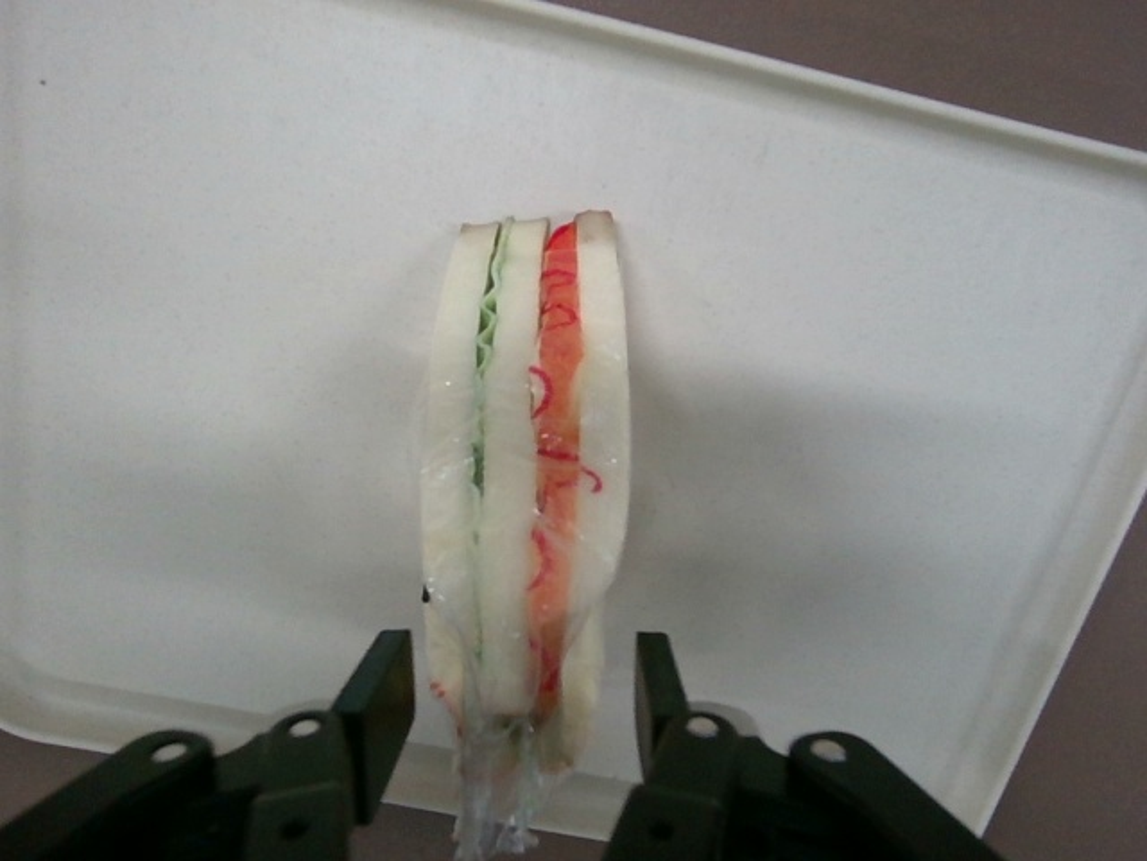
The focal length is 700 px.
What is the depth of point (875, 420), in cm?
22.7
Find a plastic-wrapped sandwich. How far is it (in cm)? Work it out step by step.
Location: (527, 399)
Endpoints: (423, 535), (622, 535)
Apparent size = 622 - 423 = 199 px
Real size ≈ 4.6 cm
Depth = focal length * real size / apparent size = 700 * 4.6 / 199 = 16.2 cm
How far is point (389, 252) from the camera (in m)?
0.21
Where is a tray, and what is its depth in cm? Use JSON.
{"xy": [889, 296], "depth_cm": 21.6}
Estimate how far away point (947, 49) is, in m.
0.20
